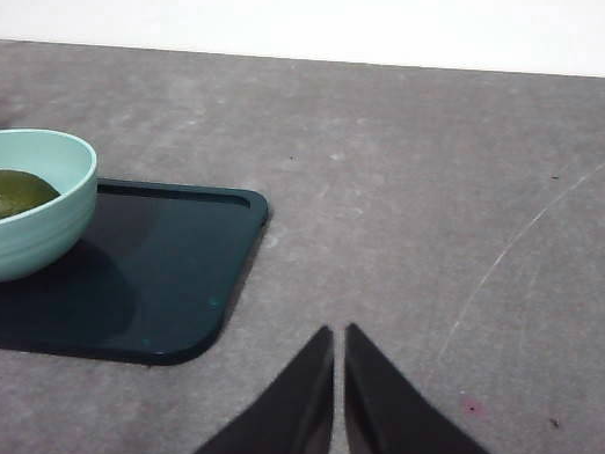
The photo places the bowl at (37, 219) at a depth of 28 centimeters.
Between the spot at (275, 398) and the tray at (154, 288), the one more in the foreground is the spot at (275, 398).
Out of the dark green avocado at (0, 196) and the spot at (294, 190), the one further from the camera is the spot at (294, 190).
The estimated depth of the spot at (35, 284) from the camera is 32 centimeters.
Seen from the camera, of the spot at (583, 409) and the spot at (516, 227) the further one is the spot at (516, 227).
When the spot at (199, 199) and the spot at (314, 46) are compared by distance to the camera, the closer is the spot at (199, 199).
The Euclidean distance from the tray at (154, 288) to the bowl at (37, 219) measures 7 centimeters.
